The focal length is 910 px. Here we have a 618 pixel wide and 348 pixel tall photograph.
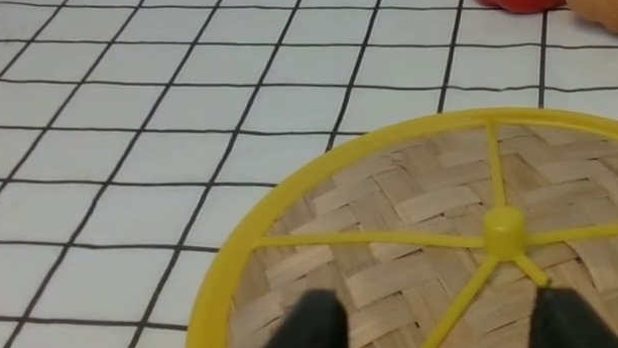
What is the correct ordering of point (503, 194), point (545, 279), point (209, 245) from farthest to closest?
point (209, 245) > point (503, 194) > point (545, 279)

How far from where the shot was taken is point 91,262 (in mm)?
380

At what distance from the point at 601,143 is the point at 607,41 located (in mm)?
119

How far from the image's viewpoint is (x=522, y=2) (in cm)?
47.7

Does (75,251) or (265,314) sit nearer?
(265,314)

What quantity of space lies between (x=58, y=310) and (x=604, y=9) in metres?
0.286

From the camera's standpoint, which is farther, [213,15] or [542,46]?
[213,15]

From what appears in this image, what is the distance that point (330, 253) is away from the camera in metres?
0.323

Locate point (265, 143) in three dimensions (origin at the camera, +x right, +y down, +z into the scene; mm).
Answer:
(-20, -14, 427)

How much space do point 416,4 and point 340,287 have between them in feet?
0.824

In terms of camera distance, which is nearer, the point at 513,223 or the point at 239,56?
the point at 513,223

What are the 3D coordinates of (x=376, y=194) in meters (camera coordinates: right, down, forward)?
(0.026, 0.008, 0.347)

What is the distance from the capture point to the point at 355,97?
0.446 m

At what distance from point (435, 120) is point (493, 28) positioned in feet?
0.372

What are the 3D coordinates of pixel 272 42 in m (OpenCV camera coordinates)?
(-0.020, -0.072, 0.501)

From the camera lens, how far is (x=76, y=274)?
0.375 m

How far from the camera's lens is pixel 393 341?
0.281 meters

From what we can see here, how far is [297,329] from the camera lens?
0.103 meters

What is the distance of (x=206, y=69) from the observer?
1.599ft

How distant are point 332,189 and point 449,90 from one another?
0.355 feet

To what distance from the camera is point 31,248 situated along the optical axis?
15.44 inches

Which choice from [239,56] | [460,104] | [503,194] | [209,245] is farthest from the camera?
[239,56]

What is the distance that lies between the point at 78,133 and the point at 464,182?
0.206 m
